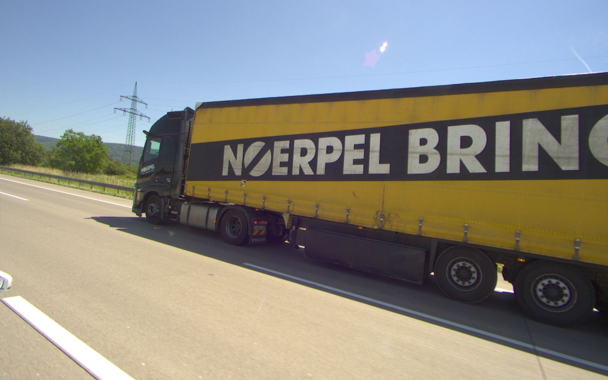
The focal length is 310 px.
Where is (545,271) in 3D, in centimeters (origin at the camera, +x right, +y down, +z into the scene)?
(423, 123, 550)

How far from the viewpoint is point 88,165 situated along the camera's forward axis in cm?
5650

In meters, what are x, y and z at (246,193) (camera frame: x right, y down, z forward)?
(-1.60, -0.13, 8.47)

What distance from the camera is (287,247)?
27.3 feet

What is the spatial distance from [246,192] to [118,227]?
4104 millimetres

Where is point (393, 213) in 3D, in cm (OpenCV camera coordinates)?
(181, 30, 640)

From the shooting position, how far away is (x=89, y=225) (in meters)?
9.00

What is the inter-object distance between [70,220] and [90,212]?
3.01 m

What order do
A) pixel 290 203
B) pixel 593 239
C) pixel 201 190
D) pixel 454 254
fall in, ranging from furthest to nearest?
pixel 201 190
pixel 290 203
pixel 454 254
pixel 593 239

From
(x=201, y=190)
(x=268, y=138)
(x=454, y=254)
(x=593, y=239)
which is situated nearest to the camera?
(x=593, y=239)

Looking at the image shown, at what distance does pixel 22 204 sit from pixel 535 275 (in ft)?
51.8

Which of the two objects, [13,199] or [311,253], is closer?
[311,253]

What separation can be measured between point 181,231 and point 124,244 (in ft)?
10.6

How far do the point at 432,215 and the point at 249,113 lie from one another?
215 inches

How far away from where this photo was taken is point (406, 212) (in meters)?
6.25

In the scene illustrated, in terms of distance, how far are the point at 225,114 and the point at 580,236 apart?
838cm

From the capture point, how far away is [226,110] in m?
9.15

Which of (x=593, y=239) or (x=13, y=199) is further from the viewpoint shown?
(x=13, y=199)

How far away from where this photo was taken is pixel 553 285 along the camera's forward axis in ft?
17.4

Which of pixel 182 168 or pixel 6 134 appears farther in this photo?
pixel 6 134

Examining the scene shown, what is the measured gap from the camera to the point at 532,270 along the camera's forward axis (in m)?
5.42

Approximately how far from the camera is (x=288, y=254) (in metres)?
8.42

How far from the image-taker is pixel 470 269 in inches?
231
